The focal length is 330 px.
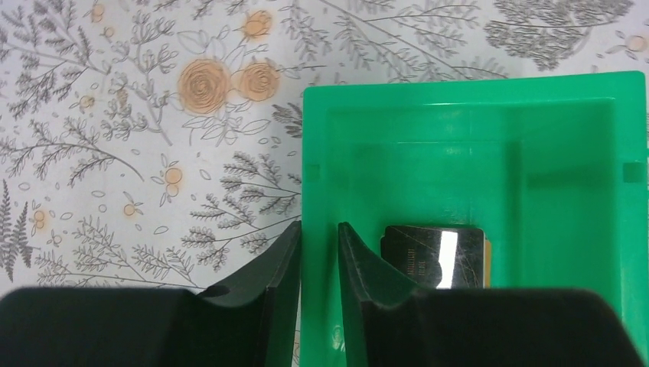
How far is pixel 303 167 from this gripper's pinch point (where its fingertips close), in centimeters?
3.1

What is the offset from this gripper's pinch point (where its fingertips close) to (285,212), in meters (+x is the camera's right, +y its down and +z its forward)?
(-0.024, -0.002, 0.063)

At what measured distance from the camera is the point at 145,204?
232 mm

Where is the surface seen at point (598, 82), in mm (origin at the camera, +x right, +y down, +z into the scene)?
(98, -38, 117)

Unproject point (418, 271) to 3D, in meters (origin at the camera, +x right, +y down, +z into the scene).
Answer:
(0.049, 0.046, 0.176)

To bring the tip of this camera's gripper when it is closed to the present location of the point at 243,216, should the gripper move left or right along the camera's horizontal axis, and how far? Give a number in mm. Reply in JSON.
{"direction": "left", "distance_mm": 52}

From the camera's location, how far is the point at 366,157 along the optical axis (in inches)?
7.86

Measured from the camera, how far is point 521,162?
0.592ft

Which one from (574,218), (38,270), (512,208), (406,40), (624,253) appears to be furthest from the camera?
(38,270)

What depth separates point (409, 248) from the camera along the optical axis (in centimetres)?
17.9

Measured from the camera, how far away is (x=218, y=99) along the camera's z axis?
0.735 feet

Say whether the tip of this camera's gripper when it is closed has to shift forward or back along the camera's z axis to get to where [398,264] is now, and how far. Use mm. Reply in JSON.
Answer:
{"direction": "forward", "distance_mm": 31}

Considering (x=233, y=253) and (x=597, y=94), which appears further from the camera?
(x=233, y=253)

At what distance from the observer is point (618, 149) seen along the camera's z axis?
0.116m

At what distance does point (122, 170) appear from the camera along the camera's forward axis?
23.6 cm

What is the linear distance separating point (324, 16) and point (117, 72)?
0.157 m

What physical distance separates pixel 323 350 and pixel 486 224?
0.380 feet

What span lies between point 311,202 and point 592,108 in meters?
0.114

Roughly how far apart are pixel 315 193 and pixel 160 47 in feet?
0.600

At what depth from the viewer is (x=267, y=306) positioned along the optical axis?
0.217 feet

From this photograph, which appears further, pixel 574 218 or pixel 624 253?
pixel 574 218

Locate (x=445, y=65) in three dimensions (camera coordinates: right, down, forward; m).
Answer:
(0.072, -0.074, 0.198)

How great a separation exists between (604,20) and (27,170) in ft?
1.316

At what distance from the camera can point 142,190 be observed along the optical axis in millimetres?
232

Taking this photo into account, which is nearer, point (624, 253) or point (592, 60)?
point (624, 253)

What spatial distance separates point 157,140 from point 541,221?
0.795 ft

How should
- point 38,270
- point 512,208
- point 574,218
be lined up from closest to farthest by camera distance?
point 574,218 < point 512,208 < point 38,270
